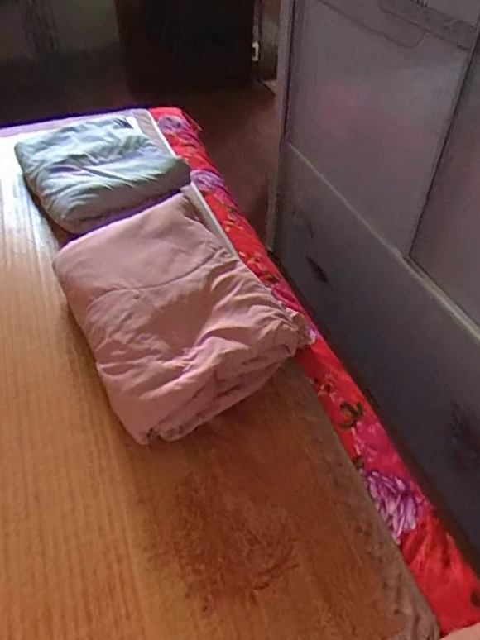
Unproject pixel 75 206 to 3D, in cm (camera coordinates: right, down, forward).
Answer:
(-38.3, -26.5, 114.2)

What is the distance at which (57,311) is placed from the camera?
3.295 ft

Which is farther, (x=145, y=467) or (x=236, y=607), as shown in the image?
(x=145, y=467)

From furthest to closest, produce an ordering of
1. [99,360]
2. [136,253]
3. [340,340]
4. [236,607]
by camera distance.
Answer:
[340,340] → [136,253] → [99,360] → [236,607]

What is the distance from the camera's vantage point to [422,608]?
0.662 meters

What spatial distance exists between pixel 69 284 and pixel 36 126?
830 millimetres

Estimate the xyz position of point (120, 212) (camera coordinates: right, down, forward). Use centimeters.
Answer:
(-27.8, -24.9, 114.0)

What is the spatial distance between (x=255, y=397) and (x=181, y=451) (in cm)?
15.8

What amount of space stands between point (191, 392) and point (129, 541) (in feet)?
0.790

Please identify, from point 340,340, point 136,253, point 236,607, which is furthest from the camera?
point 340,340

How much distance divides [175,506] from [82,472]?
167 millimetres

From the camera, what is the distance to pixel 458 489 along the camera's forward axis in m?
1.385

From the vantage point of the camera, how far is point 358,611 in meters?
0.666

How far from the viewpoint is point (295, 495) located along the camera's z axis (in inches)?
30.37

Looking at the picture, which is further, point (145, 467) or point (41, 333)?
point (41, 333)

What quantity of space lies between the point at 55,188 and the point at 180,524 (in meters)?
0.881

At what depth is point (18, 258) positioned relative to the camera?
1148 millimetres

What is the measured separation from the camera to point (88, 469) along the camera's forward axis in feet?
2.659

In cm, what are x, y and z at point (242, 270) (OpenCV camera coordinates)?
(0.6, -9.4, 93.6)

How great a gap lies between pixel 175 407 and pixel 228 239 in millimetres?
510

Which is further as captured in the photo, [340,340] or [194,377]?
[340,340]

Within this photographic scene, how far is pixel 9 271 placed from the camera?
1118mm

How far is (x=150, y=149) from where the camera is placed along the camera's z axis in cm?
131.1
